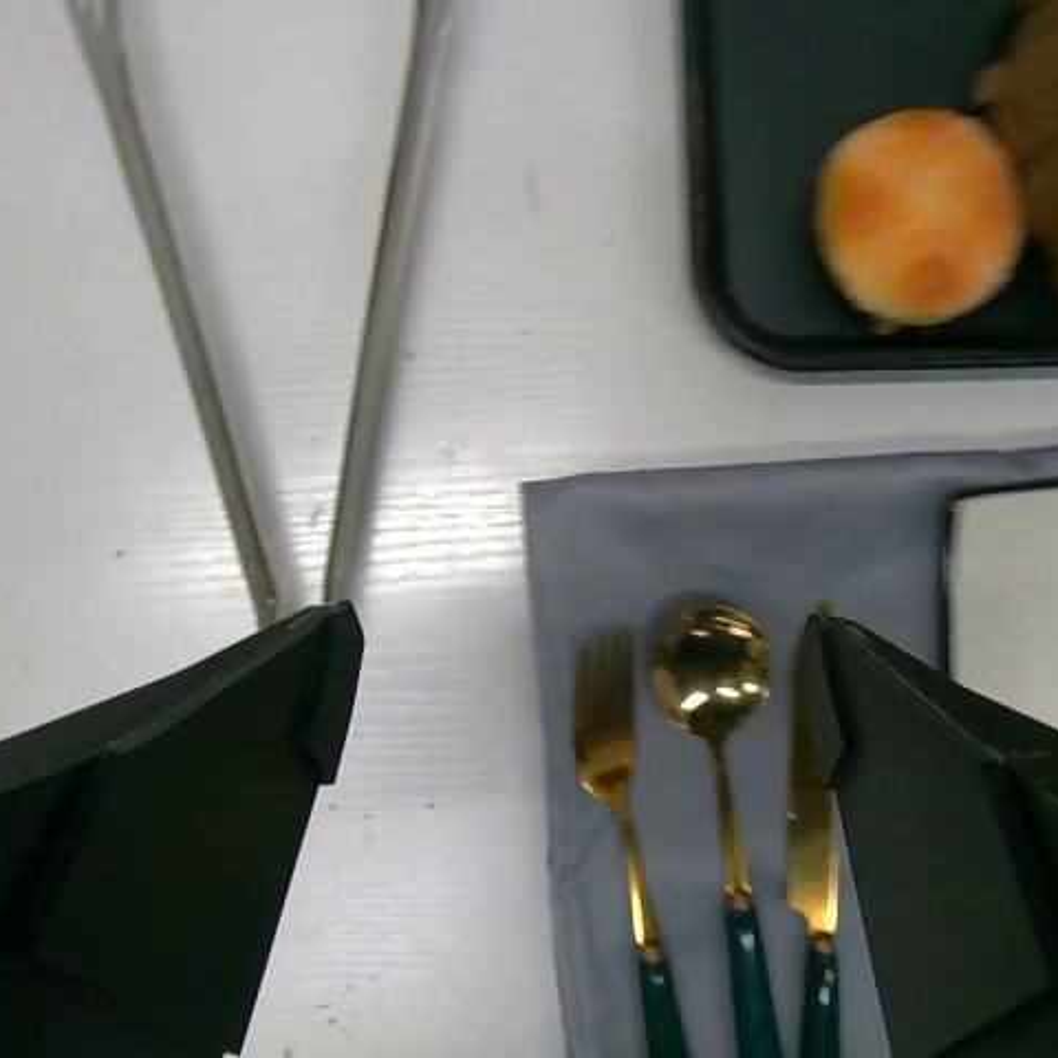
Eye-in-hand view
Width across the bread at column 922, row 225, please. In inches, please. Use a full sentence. Edge to edge, the bread at column 922, row 225 spans 2.4 in.
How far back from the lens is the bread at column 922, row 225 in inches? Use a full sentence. The bread at column 922, row 225 has a depth from the camera of 10.4 in.
